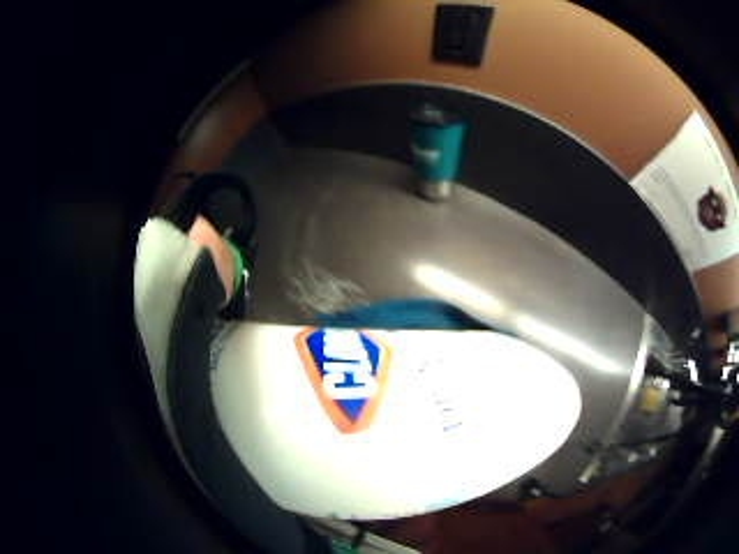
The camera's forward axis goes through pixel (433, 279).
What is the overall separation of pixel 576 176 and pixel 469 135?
19.8 centimetres

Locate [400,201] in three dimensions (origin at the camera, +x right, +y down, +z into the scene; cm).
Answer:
(-7.0, -16.7, 38.3)

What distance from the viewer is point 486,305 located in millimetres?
317

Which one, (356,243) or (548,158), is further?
(356,243)

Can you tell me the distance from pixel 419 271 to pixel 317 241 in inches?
9.31

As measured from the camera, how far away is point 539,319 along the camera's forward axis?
30.6 centimetres

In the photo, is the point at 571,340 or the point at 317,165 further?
the point at 317,165

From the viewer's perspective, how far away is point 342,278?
0.334 metres

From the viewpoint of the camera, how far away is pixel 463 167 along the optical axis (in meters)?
0.342

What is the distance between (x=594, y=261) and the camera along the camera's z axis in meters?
0.327

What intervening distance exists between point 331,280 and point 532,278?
385 millimetres

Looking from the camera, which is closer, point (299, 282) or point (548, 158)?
point (548, 158)

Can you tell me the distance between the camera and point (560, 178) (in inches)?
9.72

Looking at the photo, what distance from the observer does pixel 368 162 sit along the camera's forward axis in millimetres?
414

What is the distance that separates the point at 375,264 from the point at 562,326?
0.376 m

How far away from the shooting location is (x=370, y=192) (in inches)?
15.40

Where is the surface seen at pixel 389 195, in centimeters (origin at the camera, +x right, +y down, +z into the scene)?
(-9.8, -18.8, 38.9)

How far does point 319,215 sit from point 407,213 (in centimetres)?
21.1

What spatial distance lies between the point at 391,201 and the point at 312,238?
193 millimetres

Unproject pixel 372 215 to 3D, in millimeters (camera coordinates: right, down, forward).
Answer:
(-127, -134, 373)

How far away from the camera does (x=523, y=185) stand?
1.004 feet
